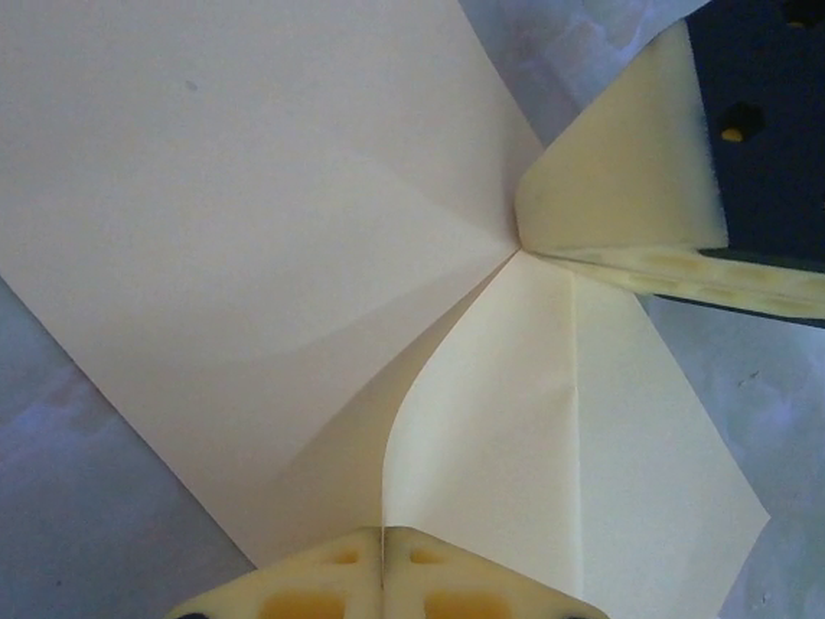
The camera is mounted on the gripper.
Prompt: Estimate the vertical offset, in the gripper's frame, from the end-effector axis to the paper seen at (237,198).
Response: up: 4.8 cm

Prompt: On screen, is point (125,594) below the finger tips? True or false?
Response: true

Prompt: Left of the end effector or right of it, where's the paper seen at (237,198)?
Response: left

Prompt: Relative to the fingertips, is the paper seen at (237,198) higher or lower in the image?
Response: higher

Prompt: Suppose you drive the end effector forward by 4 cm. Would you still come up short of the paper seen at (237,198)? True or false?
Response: false

